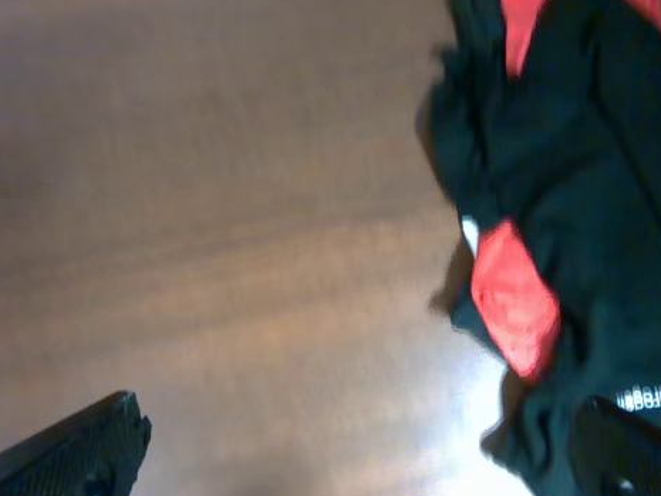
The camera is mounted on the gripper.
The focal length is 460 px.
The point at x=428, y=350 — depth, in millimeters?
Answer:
436mm
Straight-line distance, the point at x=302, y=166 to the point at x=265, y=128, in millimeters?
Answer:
52mm
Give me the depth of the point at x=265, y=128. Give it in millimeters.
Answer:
454mm
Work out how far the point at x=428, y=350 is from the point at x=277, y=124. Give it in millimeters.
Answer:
263mm
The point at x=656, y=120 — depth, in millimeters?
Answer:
412mm
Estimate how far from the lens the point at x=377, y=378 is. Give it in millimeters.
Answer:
435mm
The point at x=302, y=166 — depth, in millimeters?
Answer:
451mm
